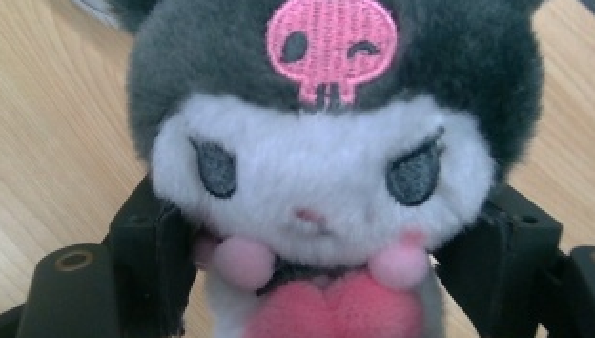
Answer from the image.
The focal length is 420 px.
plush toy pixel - 321,157
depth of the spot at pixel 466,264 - 8.3 centimetres
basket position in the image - no basket in this image
